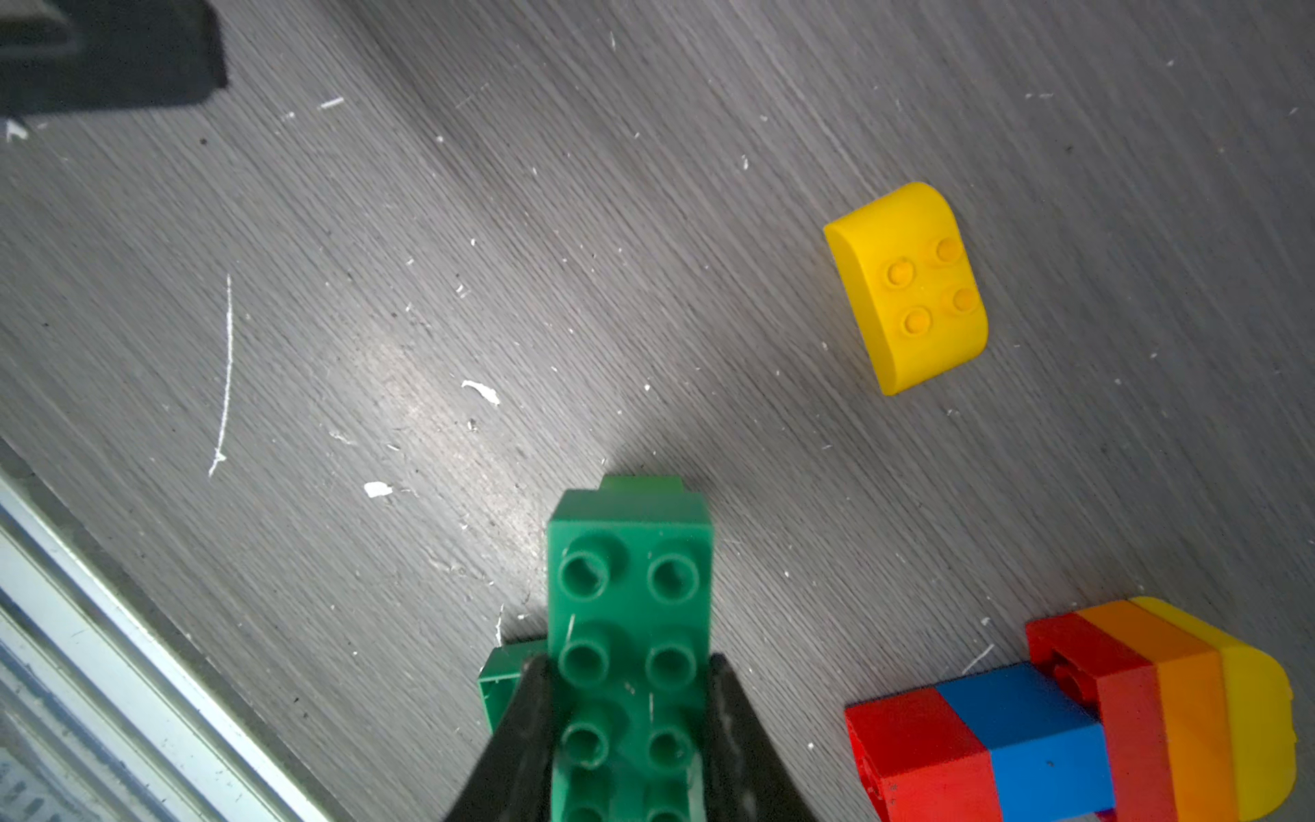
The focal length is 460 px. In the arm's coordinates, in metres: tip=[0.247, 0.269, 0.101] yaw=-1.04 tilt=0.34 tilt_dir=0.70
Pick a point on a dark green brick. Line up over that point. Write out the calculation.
Dark green brick: pixel (629, 540)
Spot straight below the gripper: (639, 677)
Offset right in the image ≈ -0.001 m
Offset up in the image ≈ 0.032 m
Image right, in the arm's axes = (cos(yaw), sin(yaw)) = (cos(-1.04), sin(-1.04)) = (0.506, -0.862)
Image up, in the arm's axes = (-sin(yaw), cos(yaw)) = (0.862, 0.506)
Move = offset right · image right + offset up · image up = -0.001 · (0.506, -0.862) + 0.032 · (0.862, 0.506) = (0.027, 0.017) m
Target = tip + move = (0.247, 0.269) + (0.027, 0.017) = (0.274, 0.286) m
Length of the move = √(0.027² + 0.017²) = 0.032 m
Lined up to begin with (within 0.02 m)? 0.032 ≥ 0.02, so no
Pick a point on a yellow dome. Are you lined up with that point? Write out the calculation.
Yellow dome: pixel (906, 285)
Spot straight below the gripper: (639, 677)
Offset right in the image ≈ 0.079 m
Offset up in the image ≈ 0.082 m
Image right, in the arm's axes = (cos(yaw), sin(yaw)) = (cos(-1.04), sin(-1.04)) = (0.506, -0.862)
Image up, in the arm's axes = (-sin(yaw), cos(yaw)) = (0.862, 0.506)
Move = offset right · image right + offset up · image up = 0.079 · (0.506, -0.862) + 0.082 · (0.862, 0.506) = (0.111, -0.027) m
Target = tip + move = (0.247, 0.269) + (0.111, -0.027) = (0.358, 0.242) m
Length of the move = √(0.111² + (-0.027)²) = 0.114 m
Lined up (within 0.02 m)? 0.114 ≥ 0.02, so no
